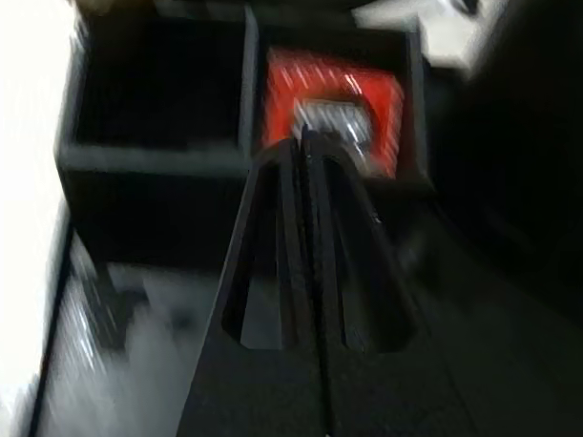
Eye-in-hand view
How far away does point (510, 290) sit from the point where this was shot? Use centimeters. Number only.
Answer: 30.1
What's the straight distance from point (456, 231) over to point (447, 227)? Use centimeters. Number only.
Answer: 0.5
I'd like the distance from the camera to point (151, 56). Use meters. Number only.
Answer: 0.304
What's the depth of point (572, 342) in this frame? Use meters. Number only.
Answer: 0.289
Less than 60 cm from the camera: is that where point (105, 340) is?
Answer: yes
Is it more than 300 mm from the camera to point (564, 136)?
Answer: no
